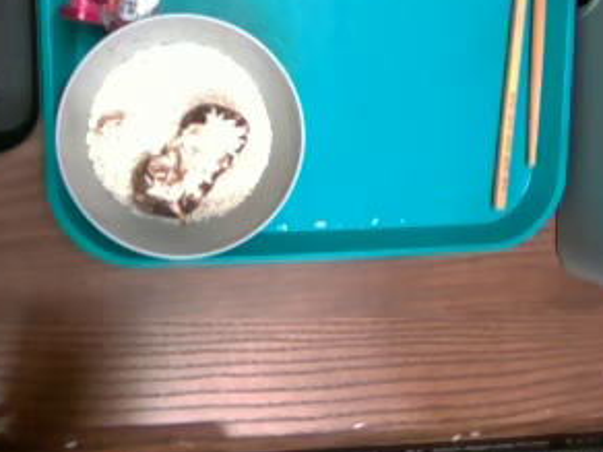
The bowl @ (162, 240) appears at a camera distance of 13.4 in.
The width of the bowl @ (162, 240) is 4.9 in.
